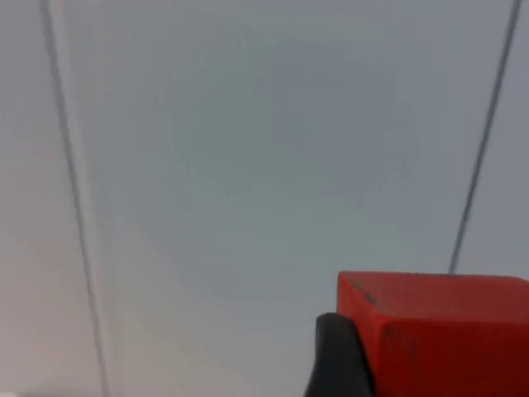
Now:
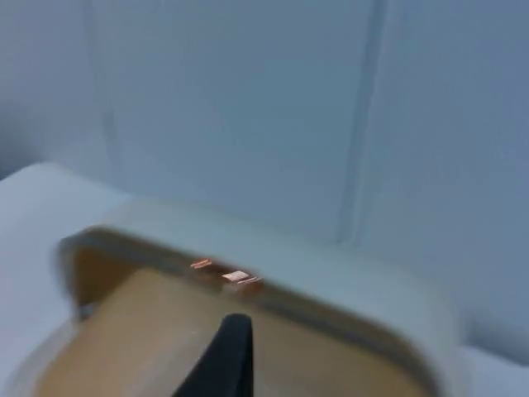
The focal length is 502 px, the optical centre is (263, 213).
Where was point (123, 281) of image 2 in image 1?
out of view
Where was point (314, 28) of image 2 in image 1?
[25, 206]
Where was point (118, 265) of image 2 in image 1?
out of view
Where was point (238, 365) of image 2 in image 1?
on the gripper
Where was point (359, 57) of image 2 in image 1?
[70, 229]
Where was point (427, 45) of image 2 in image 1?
[125, 220]
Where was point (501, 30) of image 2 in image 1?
[176, 209]
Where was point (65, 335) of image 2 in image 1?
out of view
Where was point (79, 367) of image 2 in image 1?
out of view
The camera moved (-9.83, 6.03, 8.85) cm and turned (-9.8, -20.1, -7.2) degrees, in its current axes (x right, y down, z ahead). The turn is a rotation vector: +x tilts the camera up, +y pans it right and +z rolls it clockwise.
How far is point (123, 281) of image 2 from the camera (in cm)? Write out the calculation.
Same point in image 1: out of view, so can't triangulate
Depth by eye ≈ 49.0 cm
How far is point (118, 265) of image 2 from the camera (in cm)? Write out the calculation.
Same point in image 1: out of view, so can't triangulate
Depth by eye ≈ 46.3 cm
